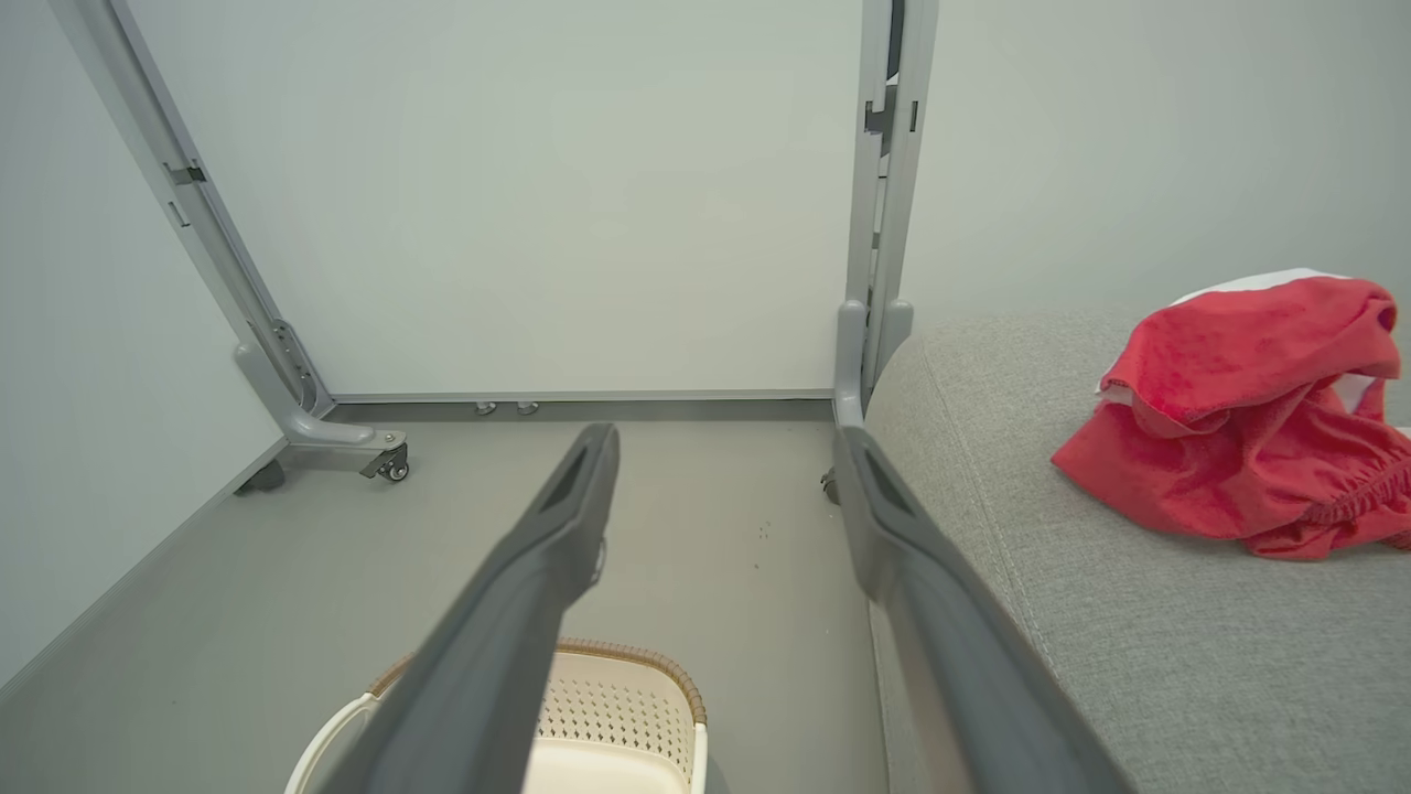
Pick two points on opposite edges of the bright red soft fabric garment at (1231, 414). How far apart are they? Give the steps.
Physical size ~ 12.4 cm
Opposite edges: (1231, 282), (1231, 538)
Size in the image = 538 - 282 = 256 px
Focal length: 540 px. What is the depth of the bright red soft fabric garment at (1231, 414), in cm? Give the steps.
Depth = focal length * physical size / size in the image = 540 * 12.4 / 256 = 26.2 cm
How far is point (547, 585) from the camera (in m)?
0.08
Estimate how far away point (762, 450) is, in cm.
89.0
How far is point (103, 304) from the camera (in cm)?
63.1
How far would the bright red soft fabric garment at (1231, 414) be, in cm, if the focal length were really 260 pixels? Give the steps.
Depth = focal length * physical size / size in the image = 260 * 12.4 / 256 = 12.6 cm
